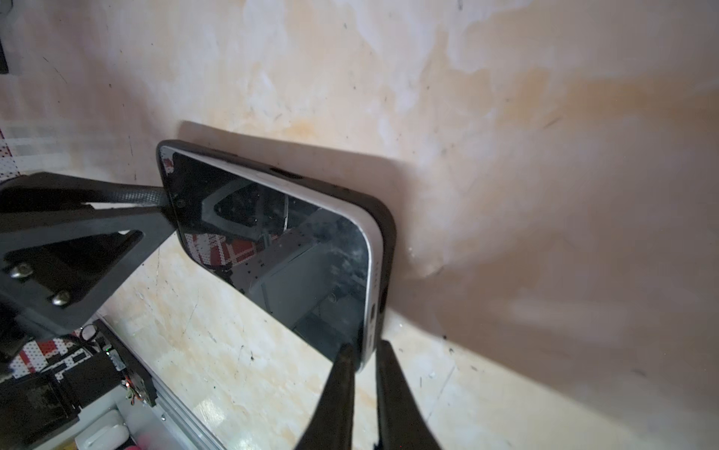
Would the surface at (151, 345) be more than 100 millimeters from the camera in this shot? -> Yep
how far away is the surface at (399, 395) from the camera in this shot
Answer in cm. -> 6.8 centimeters
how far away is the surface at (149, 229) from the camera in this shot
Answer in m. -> 0.145 meters
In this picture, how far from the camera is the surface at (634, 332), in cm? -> 6.8 centimeters
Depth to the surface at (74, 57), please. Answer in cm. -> 19.3 centimeters
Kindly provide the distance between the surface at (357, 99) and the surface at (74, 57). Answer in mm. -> 256 millimeters
